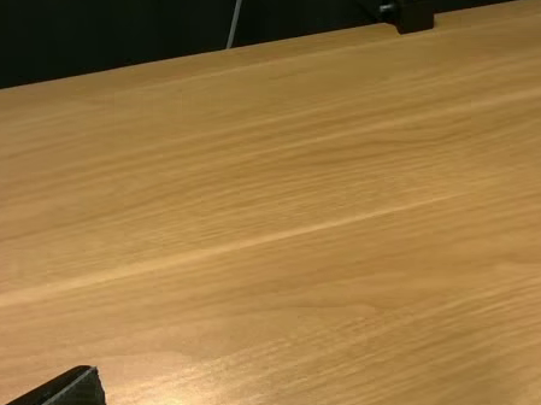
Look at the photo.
Question: What's the depth to the surface at 92,404? No need to be exact.
Answer: 0.08 m.

Question: Depth order question: does the surface at 218,277 come after the surface at 518,282 going away from the camera?
Answer: Yes.

Question: distance camera the surface at 159,185
No need to be exact.
Answer: 0.38 m.

Question: Say how far the surface at 204,322 is from the surface at 518,282. No need to be exact.
Answer: 0.18 m.

Question: Say the depth of the surface at 204,322. No need to be exact.
Answer: 0.27 m.

Question: What's the spatial distance between the surface at 218,277 and the surface at 159,185? No need to be exact.
Answer: 0.12 m.

